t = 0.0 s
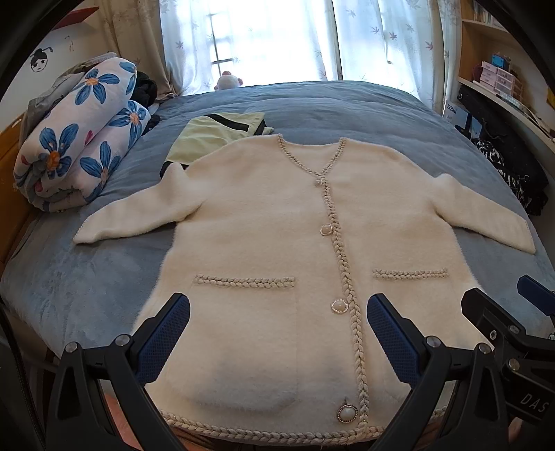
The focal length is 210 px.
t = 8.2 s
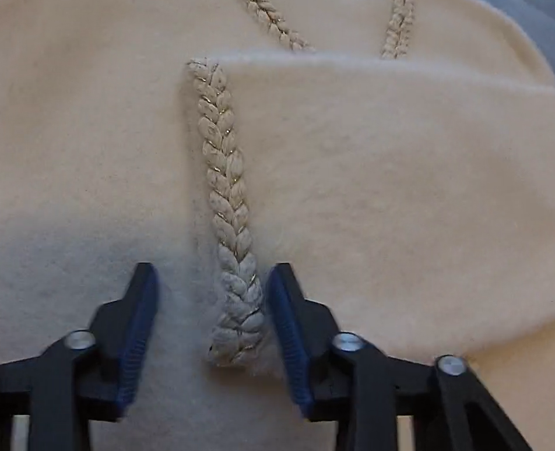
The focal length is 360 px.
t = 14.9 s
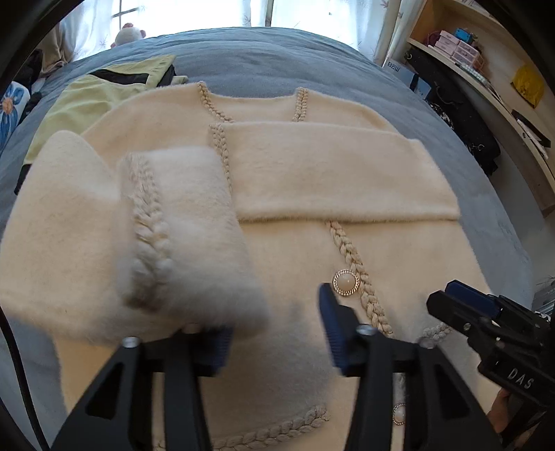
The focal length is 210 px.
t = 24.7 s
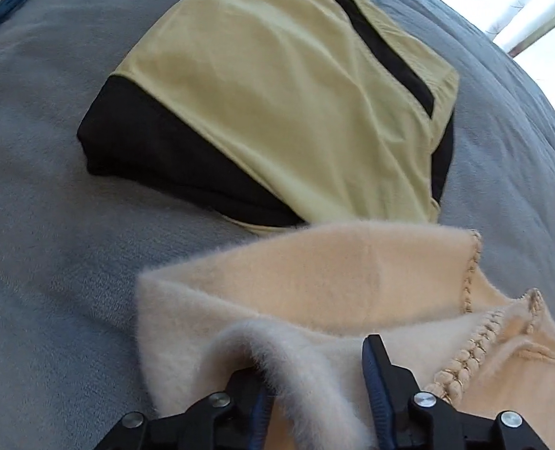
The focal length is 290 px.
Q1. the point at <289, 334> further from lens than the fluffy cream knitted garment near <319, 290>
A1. Nope.

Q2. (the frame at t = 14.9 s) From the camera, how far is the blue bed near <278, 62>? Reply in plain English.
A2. Seen from the camera, the blue bed near <278, 62> lies at a depth of 39.6 centimeters.

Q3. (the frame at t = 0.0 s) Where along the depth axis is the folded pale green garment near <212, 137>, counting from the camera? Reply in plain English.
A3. Relative to the camera, the folded pale green garment near <212, 137> sits at a depth of 54.8 centimeters.

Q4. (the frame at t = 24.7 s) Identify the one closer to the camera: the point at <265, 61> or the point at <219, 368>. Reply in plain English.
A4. The point at <265, 61> and the point at <219, 368> differ in depth, and the closer of them is the point at <219, 368>.

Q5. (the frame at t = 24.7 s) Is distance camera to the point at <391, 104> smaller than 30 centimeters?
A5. Yep.

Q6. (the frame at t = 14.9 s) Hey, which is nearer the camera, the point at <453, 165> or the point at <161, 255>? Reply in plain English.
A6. Comparing how far the point at <453, 165> and the point at <161, 255> are from the camera, the nearer is the point at <161, 255>.

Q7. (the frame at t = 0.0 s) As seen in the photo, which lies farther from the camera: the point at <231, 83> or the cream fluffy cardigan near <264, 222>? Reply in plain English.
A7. Seen from the camera, of the point at <231, 83> and the cream fluffy cardigan near <264, 222> the further one is the point at <231, 83>.

